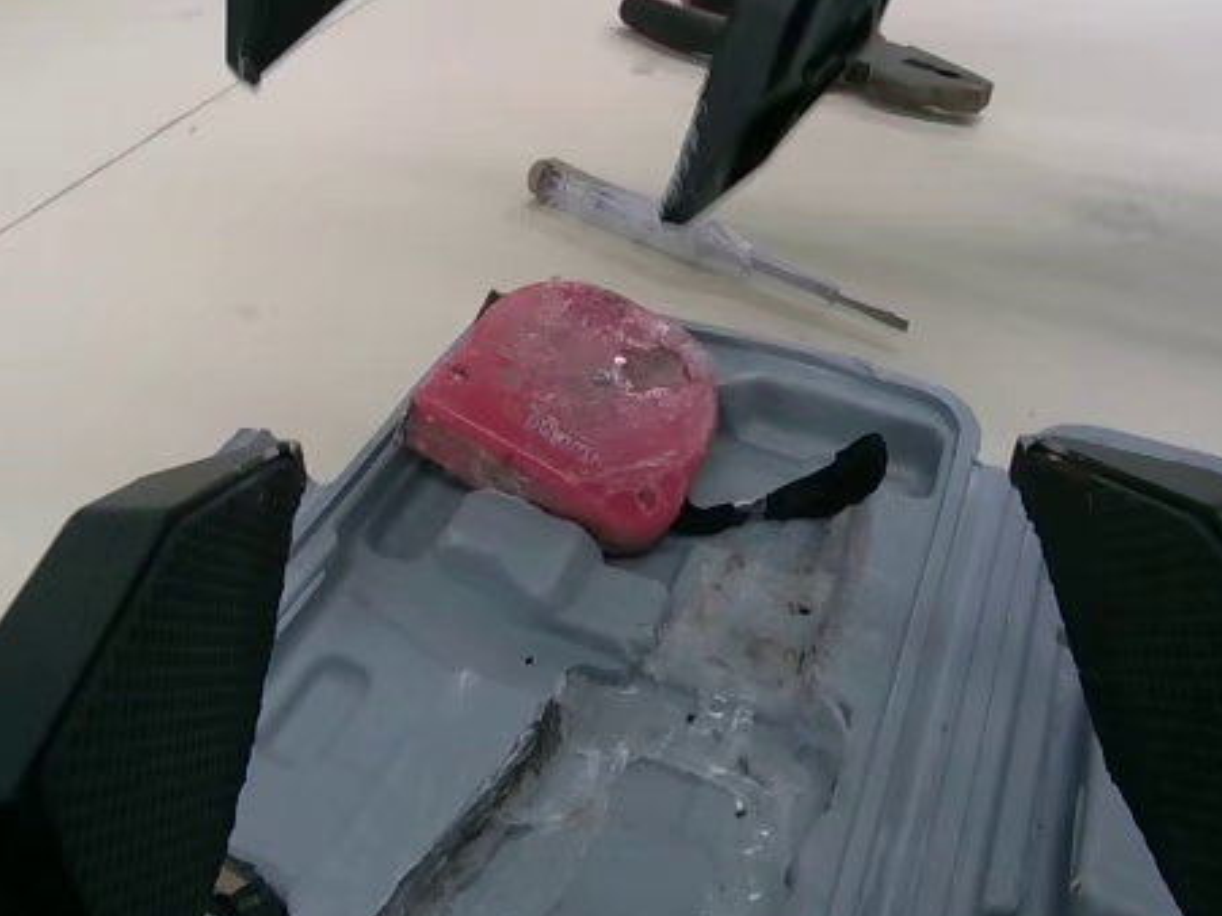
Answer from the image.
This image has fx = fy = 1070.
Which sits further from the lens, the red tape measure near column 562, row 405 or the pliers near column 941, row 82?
the pliers

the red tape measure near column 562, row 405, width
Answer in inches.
2.4 in

